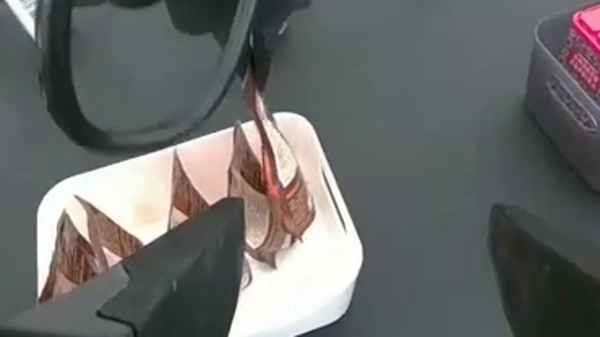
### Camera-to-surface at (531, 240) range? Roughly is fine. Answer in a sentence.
The camera is separated from the surface at (531, 240) by 9 cm.

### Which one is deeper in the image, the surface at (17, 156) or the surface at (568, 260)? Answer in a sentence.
Depth comparison of the surface at (568, 260) and the surface at (17, 156): the farther is the surface at (17, 156).

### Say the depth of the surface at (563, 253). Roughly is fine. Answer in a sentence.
The distance between the lens and the surface at (563, 253) is 8 cm.

